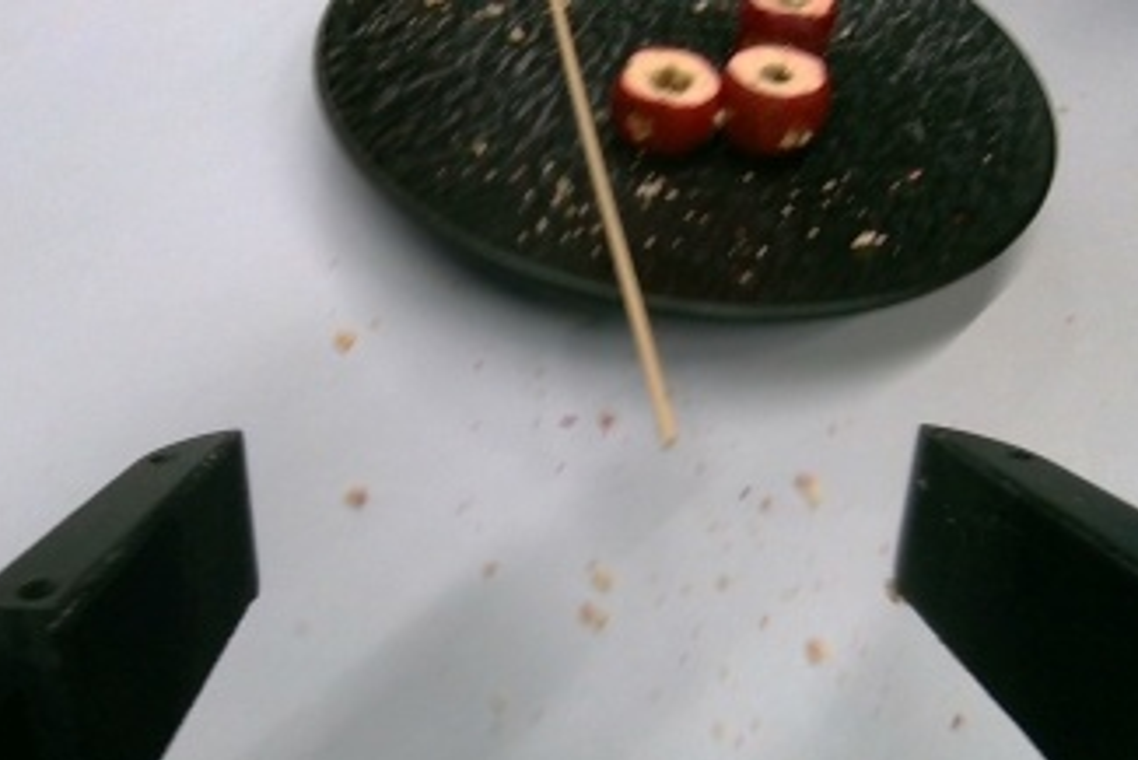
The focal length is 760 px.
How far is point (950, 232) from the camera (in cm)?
18.5
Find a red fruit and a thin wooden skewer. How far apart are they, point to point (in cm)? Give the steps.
Red fruit: at (663, 96), depth: about 19.9 cm
Thin wooden skewer: at (618, 246), depth: about 17.9 cm
Difference in the image plane: about 4.7 cm
Depth difference = 19.9 - 17.9 = 2.0 cm
Total distance = sqrt(difference in the image plane^2 + depth difference^2) = sqrt(4.7^2 + 2.0^2) = 5.1 cm
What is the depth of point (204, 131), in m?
0.225
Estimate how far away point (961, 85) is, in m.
0.223
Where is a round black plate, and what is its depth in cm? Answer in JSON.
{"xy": [828, 232], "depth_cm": 18.9}
